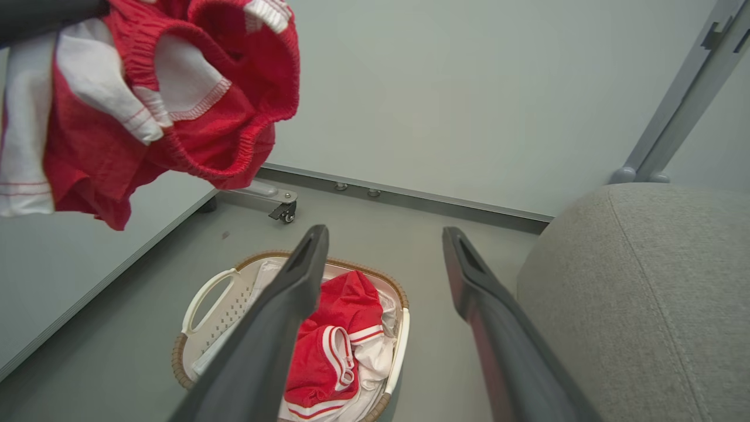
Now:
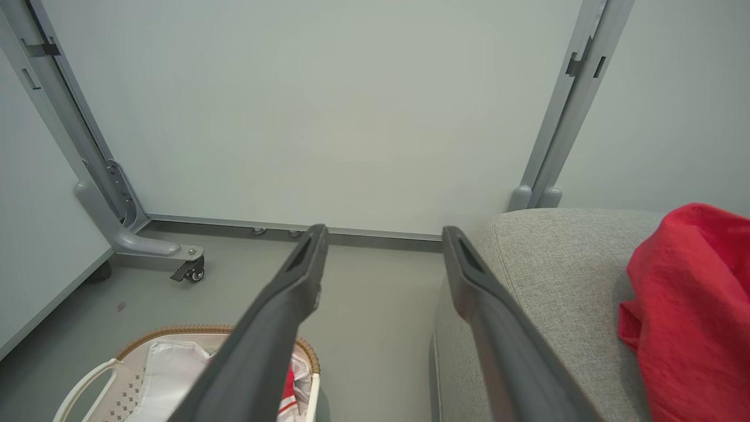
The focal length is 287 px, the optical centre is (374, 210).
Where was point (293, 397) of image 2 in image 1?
[380, 326]
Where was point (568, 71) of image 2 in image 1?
[704, 44]
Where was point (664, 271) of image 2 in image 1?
out of view
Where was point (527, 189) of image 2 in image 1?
[631, 171]
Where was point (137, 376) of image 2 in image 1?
[247, 288]
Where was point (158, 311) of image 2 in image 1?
[255, 243]
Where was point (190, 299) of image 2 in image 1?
[281, 237]
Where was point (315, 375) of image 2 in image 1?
[405, 309]
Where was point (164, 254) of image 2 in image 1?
[264, 195]
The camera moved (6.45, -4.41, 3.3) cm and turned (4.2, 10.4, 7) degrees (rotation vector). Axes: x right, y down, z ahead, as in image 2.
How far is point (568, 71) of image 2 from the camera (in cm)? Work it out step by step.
Match in image 1: (704, 44)
Lens distortion: too large to triangulate
Depth by eye ≈ 49.0 cm
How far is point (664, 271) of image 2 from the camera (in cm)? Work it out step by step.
Match in image 1: out of view, so can't triangulate
Depth by eye ≈ 18.2 cm
